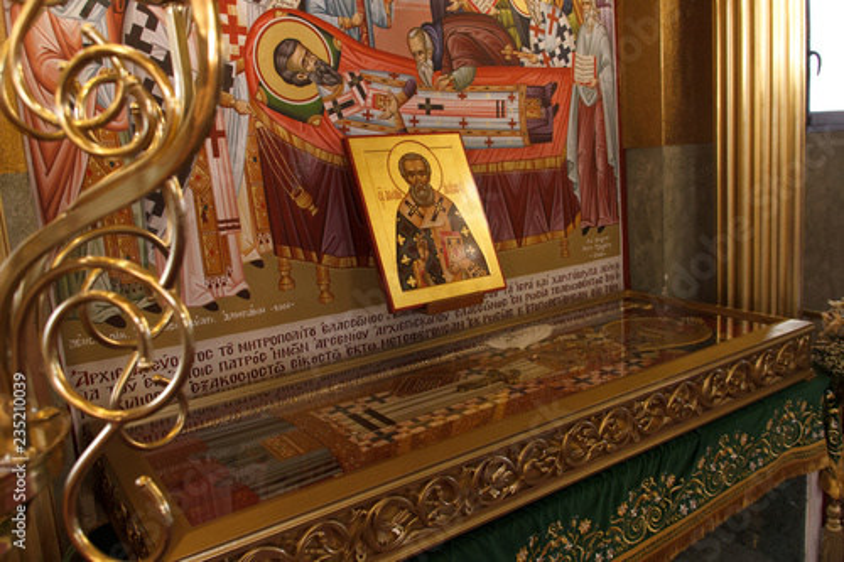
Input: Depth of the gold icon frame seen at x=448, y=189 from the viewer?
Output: about 2.19 m
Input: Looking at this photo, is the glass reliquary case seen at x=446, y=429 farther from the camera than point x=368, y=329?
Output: no
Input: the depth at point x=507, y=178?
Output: about 2.49 m
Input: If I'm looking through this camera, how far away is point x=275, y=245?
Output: about 2.06 m
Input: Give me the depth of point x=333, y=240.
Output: about 2.14 m
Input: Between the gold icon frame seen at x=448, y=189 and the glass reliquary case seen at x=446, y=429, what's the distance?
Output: about 0.71 m
